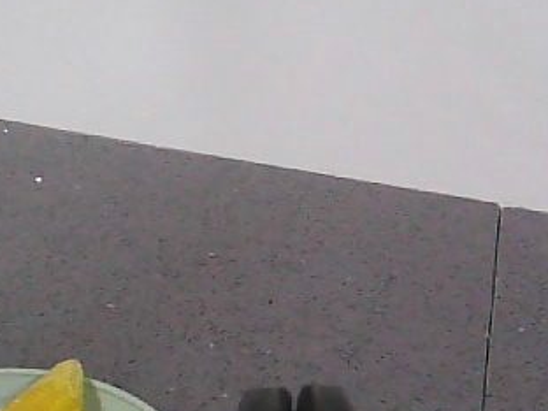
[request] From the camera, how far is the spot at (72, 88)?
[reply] The depth is 69.9 cm.
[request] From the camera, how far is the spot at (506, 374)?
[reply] The depth is 47.3 cm.
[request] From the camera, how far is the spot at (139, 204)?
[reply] The depth is 61.6 cm.
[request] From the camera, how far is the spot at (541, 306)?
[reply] The depth is 53.5 cm.
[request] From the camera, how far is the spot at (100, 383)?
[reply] The depth is 40.6 cm.
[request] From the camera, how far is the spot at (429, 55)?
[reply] The depth is 61.0 cm.
